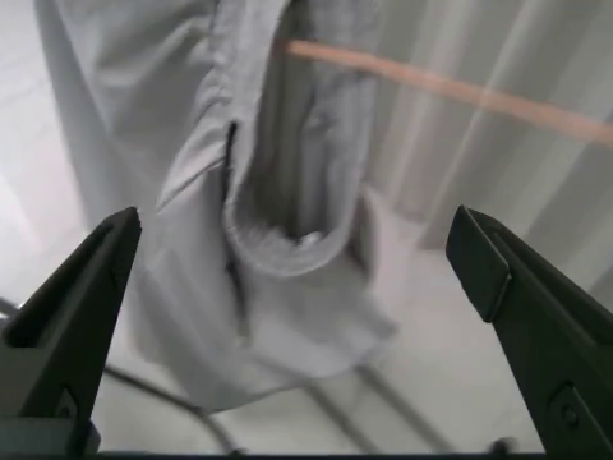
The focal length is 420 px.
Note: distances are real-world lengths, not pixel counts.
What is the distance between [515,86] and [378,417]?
893 mm

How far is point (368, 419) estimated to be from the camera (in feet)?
3.51

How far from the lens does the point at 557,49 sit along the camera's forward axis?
97.4 cm

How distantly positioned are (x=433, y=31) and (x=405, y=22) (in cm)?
9.1

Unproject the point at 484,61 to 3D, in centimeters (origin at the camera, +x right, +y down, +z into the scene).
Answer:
(45.1, -43.0, 110.4)

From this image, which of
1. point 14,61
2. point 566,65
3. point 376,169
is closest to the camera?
point 566,65

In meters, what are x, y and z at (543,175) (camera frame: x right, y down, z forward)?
(0.602, -0.140, 1.122)

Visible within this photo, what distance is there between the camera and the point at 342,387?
1.11 meters

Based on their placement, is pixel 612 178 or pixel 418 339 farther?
pixel 418 339

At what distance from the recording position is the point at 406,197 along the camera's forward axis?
4.932 ft

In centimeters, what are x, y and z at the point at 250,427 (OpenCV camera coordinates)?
(-14.0, 49.0, 101.8)

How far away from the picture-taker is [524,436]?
110.0cm

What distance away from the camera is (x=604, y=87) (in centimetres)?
94.1

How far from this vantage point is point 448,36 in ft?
3.75

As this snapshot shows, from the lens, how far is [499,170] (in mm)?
1221

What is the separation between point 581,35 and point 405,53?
454mm

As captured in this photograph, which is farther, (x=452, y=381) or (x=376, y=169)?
(x=376, y=169)

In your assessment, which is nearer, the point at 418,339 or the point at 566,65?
the point at 566,65

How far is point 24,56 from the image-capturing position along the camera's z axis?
2.06m

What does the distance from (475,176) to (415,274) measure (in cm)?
36.1

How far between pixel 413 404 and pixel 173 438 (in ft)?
2.02

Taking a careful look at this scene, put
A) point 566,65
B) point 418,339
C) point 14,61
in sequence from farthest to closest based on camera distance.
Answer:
1. point 14,61
2. point 418,339
3. point 566,65

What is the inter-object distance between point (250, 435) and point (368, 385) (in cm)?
33.7
